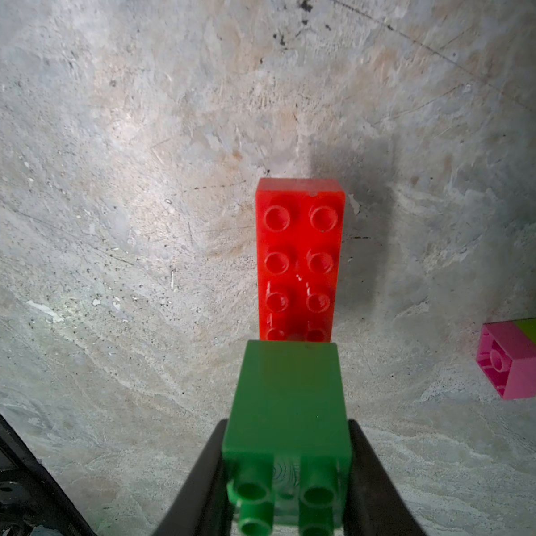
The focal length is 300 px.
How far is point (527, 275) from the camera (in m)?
0.19
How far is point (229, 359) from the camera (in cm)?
21.9
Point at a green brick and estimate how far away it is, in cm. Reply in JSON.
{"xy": [286, 445], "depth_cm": 7.9}
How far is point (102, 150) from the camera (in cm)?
15.6
